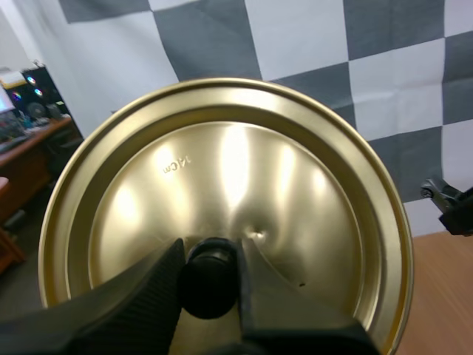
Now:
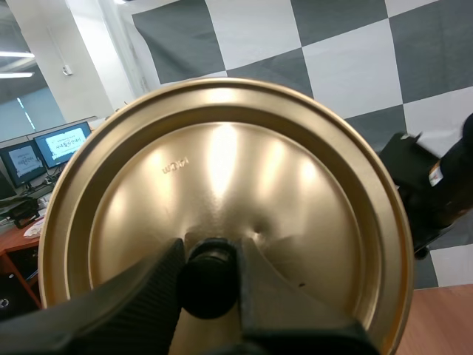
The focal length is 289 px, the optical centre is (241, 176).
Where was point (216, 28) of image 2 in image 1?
out of view
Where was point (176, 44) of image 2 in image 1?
out of view
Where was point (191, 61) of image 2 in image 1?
out of view
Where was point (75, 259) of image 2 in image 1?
moved
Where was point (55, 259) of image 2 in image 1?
moved
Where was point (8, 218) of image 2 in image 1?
out of view
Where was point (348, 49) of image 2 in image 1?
out of view
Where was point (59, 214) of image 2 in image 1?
moved
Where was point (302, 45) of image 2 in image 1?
out of view
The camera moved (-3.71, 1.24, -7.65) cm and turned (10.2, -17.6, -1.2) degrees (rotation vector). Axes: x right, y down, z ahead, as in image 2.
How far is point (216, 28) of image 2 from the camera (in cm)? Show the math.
Same point in image 1: out of view, so can't triangulate
Depth ≈ 57.4 cm
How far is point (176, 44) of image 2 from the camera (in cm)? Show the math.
Same point in image 1: out of view, so can't triangulate
Depth ≈ 59.5 cm
